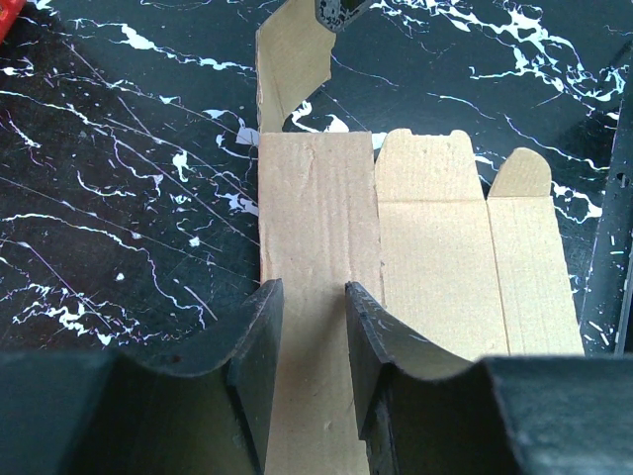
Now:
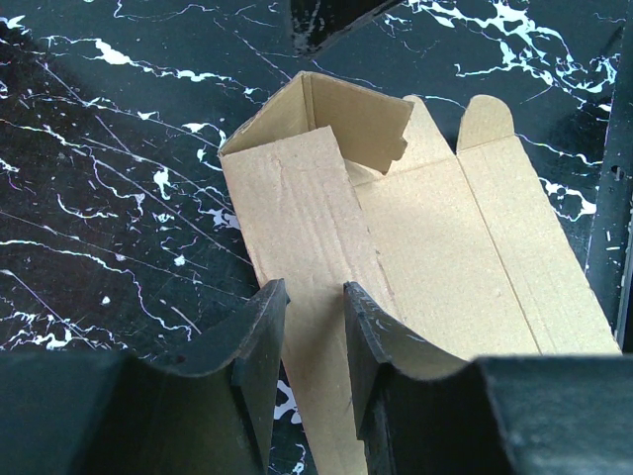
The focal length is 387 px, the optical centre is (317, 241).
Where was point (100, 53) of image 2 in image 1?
[125, 38]
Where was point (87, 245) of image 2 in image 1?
[104, 222]
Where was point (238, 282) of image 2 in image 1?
[251, 265]
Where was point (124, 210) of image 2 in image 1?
[141, 190]
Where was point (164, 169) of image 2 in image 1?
[183, 152]
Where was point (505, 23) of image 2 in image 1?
[519, 30]
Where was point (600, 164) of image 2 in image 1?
[607, 170]
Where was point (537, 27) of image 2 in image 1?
[550, 35]
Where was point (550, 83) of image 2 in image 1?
[561, 90]
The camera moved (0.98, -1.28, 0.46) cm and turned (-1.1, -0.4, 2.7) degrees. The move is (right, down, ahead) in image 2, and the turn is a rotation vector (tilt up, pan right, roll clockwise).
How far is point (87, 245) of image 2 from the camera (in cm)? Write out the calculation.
Same point in image 1: (104, 222)
Lens distortion: small
With the camera's turn undone = (104, 222) rotated by (1.1, 0.4, -2.7) degrees = (106, 225)
Parallax in y = 225 - 245 = -20 px
Pixels from centre = 225 - 241 = -16 px
Depth = (focal length · move down - pixels from centre · move ahead) / parallax = (387 · (-1.28) - (-16) · 0.46) / (-20) = (-495.36 - (-7.36)) / (-20) = -488 / (-20) = 24.4 cm
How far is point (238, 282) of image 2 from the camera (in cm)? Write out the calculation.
Same point in image 1: (251, 265)
Lens distortion: small
With the camera's turn undone = (251, 265) rotated by (1.1, 0.4, -2.7) degrees = (255, 261)
Parallax in y = 261 - 282 = -21 px
Pixels from centre = 261 - 241 = 20 px
Depth = (focal length · move down - pixels from centre · move ahead) / parallax = (387 · (-1.28) - 20 · 0.46) / (-21) = (-495.36 - 9.2) / (-21) = -504.56 / (-21) = 24.0 cm
